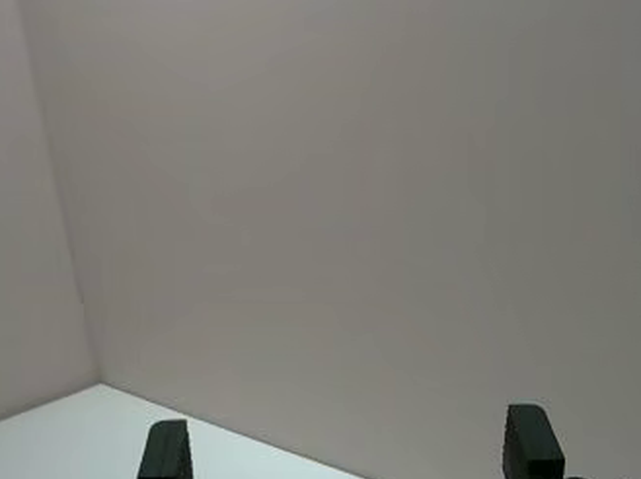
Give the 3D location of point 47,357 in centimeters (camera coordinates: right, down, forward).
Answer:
(-31.4, 13.6, 89.1)

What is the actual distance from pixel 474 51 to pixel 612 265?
14.8 centimetres

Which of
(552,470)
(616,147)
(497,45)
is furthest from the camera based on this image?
(497,45)

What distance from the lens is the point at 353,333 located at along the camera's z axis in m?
0.60

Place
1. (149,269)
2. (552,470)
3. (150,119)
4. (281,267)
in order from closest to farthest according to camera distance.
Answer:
(552,470) < (281,267) < (150,119) < (149,269)

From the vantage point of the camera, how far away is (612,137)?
0.41 meters

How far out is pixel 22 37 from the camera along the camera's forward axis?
0.85 m

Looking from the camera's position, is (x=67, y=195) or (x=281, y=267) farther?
(x=67, y=195)

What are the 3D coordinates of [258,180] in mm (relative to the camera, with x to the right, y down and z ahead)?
(-51, -49, 630)

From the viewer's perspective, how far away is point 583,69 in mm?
408

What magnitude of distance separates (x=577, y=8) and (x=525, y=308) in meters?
0.18

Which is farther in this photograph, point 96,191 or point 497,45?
point 96,191

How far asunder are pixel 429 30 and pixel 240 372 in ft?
1.25

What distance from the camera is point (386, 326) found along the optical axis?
22.35 inches

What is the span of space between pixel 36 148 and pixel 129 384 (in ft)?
0.95

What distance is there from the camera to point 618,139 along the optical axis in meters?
0.40

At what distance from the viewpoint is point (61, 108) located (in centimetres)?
84.2

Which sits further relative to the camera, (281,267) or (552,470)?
(281,267)

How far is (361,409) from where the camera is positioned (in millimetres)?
612

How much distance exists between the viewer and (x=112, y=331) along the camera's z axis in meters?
0.89

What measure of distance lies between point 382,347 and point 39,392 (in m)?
0.49

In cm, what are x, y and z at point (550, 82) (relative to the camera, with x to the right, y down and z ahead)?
(12.8, -8.8, 42.4)

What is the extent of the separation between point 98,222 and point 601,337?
58.0 cm
